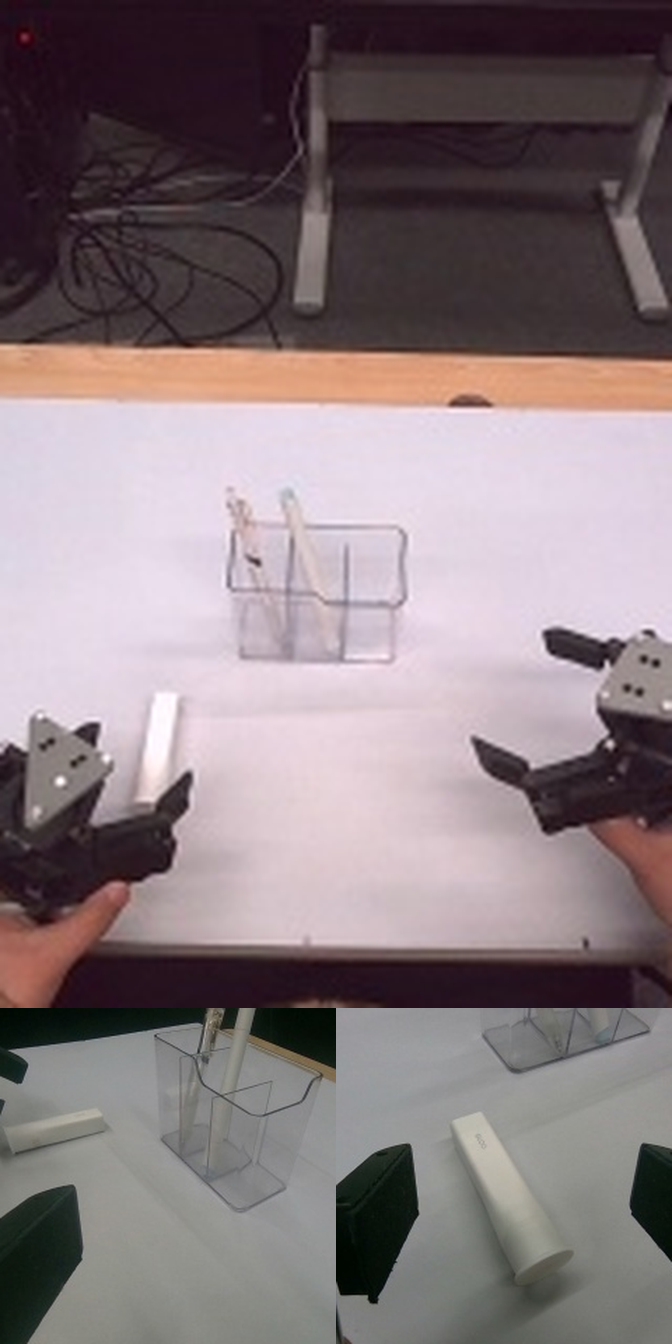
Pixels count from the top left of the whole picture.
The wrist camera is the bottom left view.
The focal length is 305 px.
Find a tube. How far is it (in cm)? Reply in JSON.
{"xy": [53, 1130], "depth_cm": 28.8}
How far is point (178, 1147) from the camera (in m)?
0.282
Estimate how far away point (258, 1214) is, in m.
0.240
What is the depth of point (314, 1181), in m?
0.274
